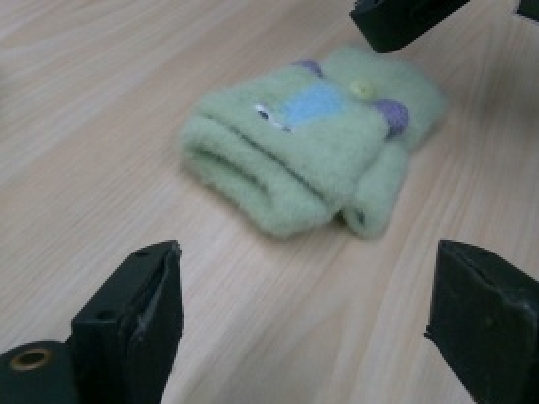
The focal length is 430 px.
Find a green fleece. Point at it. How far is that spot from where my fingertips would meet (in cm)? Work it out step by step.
Where the fingertips would meet: at (310, 266), depth ≈ 11.4 cm
Green fleece: at (300, 139), depth ≈ 16.2 cm
Forward = object depth - fingertip depth = 16.2 - 11.4 = 4.8 cm
Right of the fingertips ≈ 0.0 cm
Down from the fingertips ≈ -4.5 cm
Total distance = √(forward² + right² + down²) = √(4.8² + 0.0² + (-4.5)²) = 6.6 cm
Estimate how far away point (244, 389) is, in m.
0.130
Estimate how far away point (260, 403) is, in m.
0.128
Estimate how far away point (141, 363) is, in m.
0.071
